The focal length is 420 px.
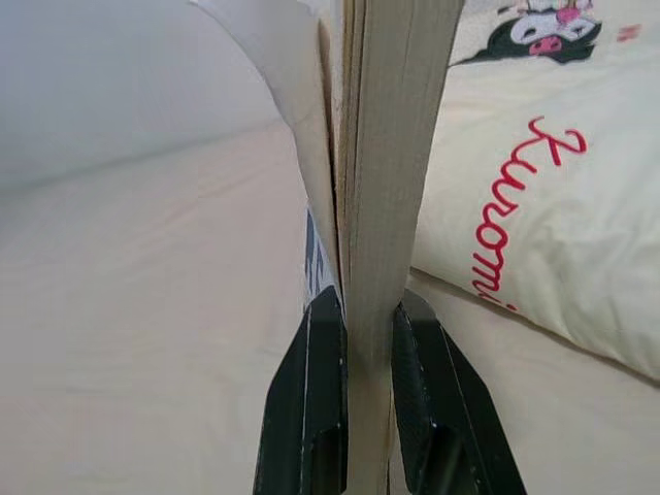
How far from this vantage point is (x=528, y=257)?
0.267m

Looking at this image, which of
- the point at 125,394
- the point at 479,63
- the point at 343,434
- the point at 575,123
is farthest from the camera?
the point at 479,63

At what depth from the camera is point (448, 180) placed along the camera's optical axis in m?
0.319

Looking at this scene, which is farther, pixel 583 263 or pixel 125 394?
pixel 125 394

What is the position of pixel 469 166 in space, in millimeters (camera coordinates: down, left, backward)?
(-56, -105, -312)

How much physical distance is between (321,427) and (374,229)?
3.6cm

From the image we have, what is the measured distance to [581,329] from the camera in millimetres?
253

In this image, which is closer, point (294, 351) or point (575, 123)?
point (294, 351)

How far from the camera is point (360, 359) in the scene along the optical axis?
9.4cm

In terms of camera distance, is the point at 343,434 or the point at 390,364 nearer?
the point at 343,434

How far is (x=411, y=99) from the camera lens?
0.071 meters

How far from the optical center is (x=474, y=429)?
67 mm

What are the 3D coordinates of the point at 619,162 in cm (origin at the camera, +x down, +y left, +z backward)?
(-4.8, -17.4, -25.1)

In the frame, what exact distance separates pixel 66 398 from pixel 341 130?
1.398 feet

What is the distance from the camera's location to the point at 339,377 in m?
0.073

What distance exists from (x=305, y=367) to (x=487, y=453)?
0.105ft

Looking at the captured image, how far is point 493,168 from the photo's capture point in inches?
11.70

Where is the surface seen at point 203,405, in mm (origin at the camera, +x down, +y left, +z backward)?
(125, 96, -323)

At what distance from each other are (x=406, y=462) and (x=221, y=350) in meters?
0.317

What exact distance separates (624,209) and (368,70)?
0.231 metres

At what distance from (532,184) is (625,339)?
0.349 feet

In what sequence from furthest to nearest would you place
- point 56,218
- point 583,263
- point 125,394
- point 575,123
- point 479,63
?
1. point 56,218
2. point 479,63
3. point 125,394
4. point 575,123
5. point 583,263

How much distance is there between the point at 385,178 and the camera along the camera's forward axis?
77mm
